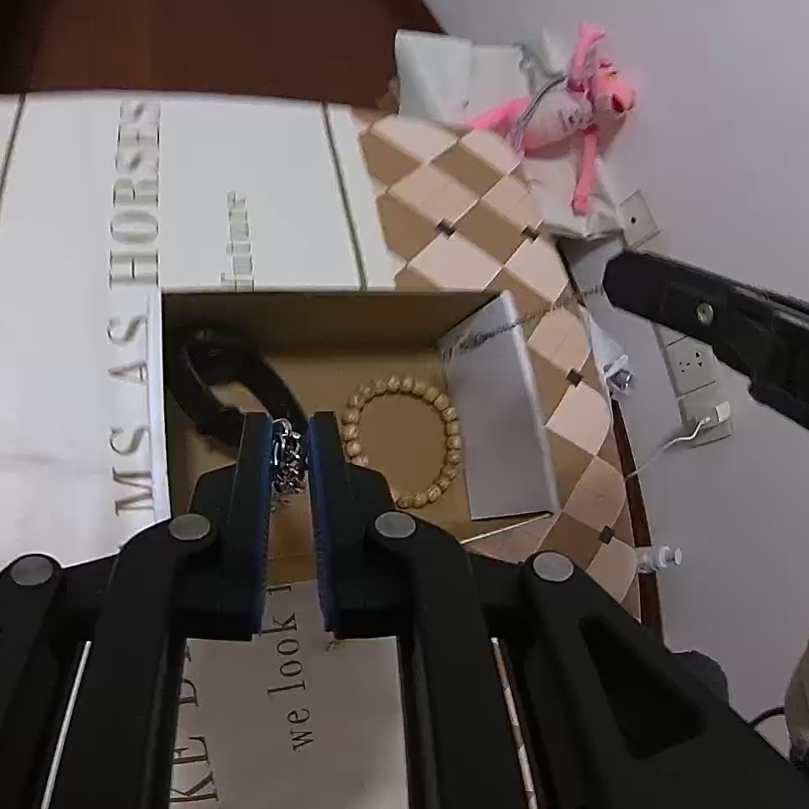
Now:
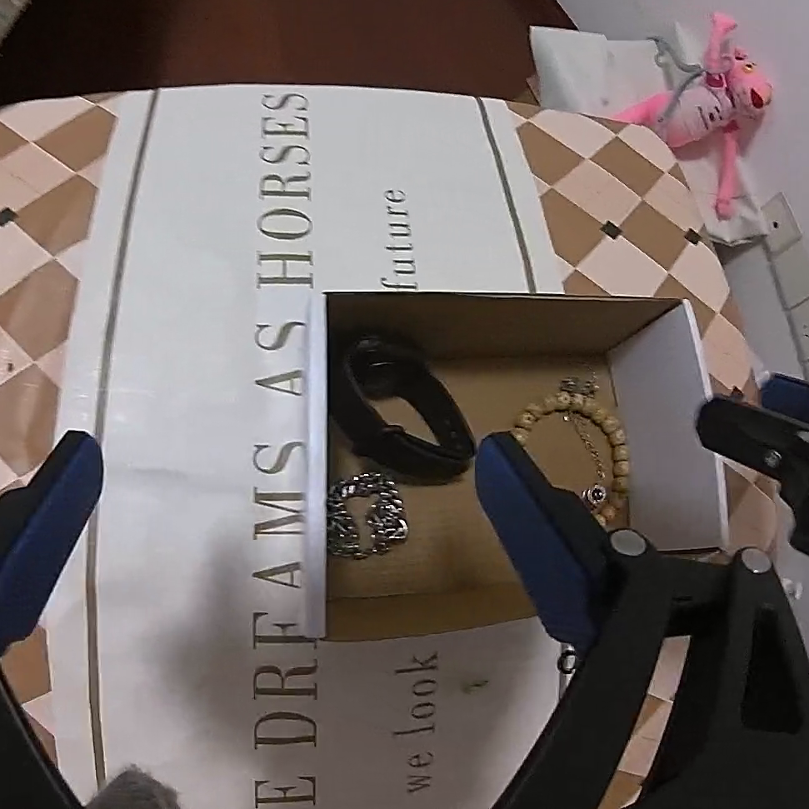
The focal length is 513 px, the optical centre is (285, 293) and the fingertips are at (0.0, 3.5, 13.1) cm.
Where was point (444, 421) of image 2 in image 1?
[280, 403]
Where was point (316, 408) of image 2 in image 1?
[155, 395]
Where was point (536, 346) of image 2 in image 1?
[369, 335]
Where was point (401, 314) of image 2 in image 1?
[231, 310]
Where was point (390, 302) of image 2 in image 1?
[219, 299]
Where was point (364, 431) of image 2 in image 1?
[204, 413]
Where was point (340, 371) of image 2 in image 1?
[179, 361]
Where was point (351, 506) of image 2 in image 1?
[201, 481]
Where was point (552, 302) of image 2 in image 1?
[376, 297]
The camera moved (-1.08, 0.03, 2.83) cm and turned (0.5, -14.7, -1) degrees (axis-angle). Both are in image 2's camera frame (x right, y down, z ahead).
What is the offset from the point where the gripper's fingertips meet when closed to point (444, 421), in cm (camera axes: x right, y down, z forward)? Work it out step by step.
In image 1: (280, 403)
Lens distortion: too large to triangulate
Estimated depth: about 22.1 cm
Right of the camera: about 7.3 cm
Down from the camera: about 5.8 cm
From the fingertips = (right, down, depth) - fingertips = (7.3, 5.8, 22.1) - (0.0, 3.5, 13.1) = (7.3, 2.3, 9.0) cm
If I closed now, would that point be between the fingertips? no
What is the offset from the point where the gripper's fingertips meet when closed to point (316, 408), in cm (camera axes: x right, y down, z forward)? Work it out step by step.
In image 1: (155, 395)
Lens distortion: too large to triangulate
Estimated depth: about 16.3 cm
Right of the camera = (x - centre x) * depth / focal length = (316 - 285) * 16.3 / 513 = 1.0 cm
Down from the camera = (y - centre y) * depth / focal length = (408 - 293) * 16.3 / 513 = 3.7 cm
From the fingertips = (right, down, depth) - fingertips = (1.0, 3.7, 16.3) - (0.0, 3.5, 13.1) = (1.0, 0.2, 3.2) cm
If I closed now, would that point be between the fingertips? no
